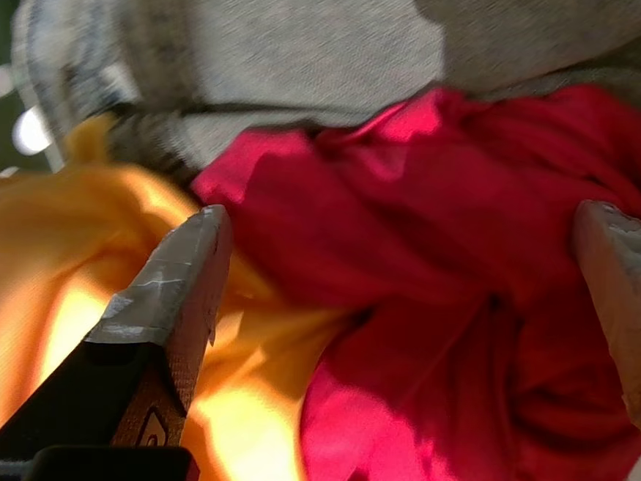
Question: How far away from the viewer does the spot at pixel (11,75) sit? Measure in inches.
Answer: 8.2 in

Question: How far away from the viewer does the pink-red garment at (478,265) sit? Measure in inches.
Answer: 5.5 in

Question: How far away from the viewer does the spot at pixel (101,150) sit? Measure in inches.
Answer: 6.8 in

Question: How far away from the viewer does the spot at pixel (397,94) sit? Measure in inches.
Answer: 6.0 in

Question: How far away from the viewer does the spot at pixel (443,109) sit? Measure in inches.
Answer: 5.8 in

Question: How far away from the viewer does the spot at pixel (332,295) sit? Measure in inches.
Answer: 5.6 in

